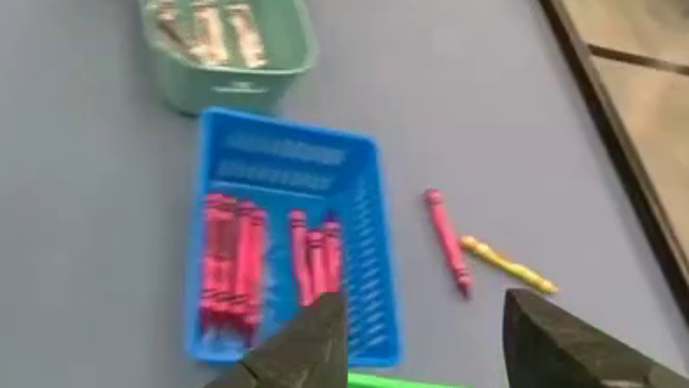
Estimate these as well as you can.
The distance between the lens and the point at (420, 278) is 15.7 in.
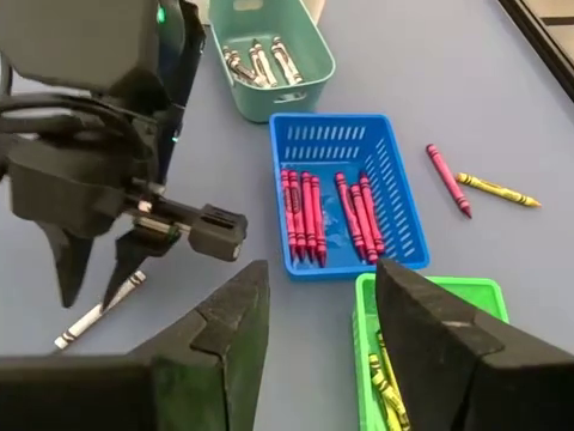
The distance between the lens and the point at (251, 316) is 3.0 in.
